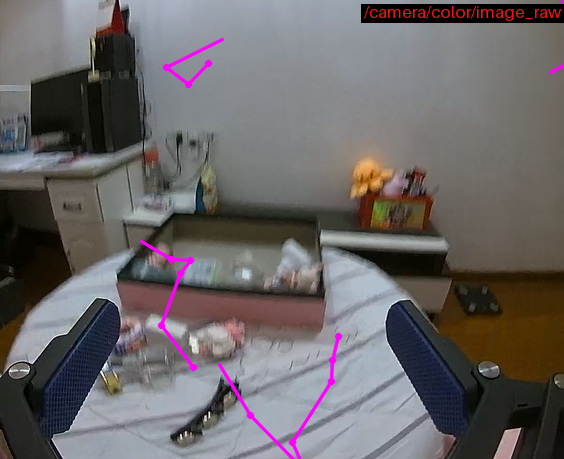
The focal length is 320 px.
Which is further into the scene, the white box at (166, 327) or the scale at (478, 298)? the scale
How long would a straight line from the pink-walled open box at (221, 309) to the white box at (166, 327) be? 0.08 metres
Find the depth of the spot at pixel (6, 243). 1.42 metres
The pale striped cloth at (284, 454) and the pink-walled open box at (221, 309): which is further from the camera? the pink-walled open box
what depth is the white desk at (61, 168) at 1.10 metres
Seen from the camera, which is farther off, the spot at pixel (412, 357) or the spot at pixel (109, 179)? the spot at pixel (109, 179)
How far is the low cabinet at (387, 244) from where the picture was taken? 1.26 metres
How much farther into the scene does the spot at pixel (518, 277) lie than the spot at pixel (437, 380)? 1.56 metres
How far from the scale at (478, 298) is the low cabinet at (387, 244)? 0.77 metres
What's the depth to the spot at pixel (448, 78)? 1.28 metres
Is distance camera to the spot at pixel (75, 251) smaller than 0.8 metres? nope
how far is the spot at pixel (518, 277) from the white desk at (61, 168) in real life 2.60 metres
